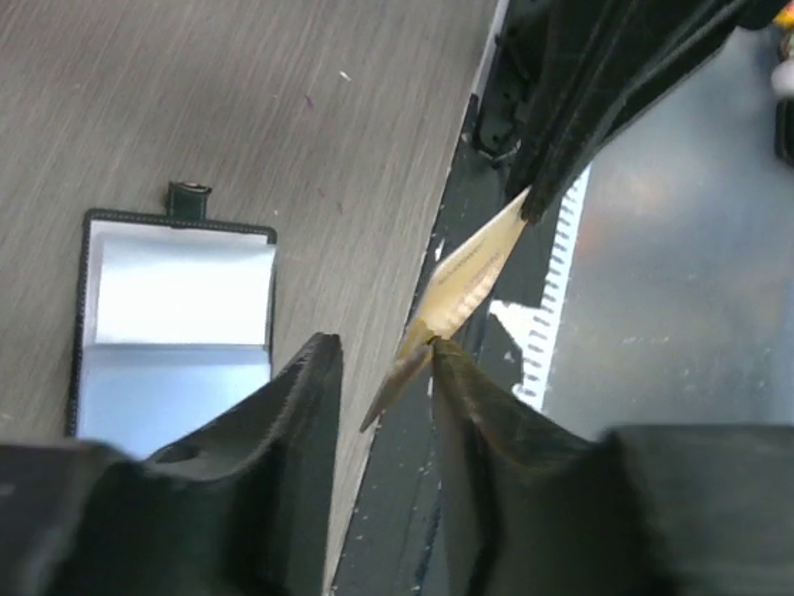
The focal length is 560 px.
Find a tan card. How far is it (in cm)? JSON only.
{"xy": [463, 279], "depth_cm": 12.3}
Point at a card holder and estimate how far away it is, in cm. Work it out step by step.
Pixel: (175, 296)
Edges: (77, 313), (271, 329)
Size in pixels = sqrt((271 - 77)^2 + (329 - 313)^2) = 195 px
Physical size: about 10.1 cm
Distance = focal length * physical size / size in pixels = 560 * 10.1 / 195 = 29.0 cm
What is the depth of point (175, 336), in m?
0.302
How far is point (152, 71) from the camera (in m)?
0.321
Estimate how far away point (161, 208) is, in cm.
31.4
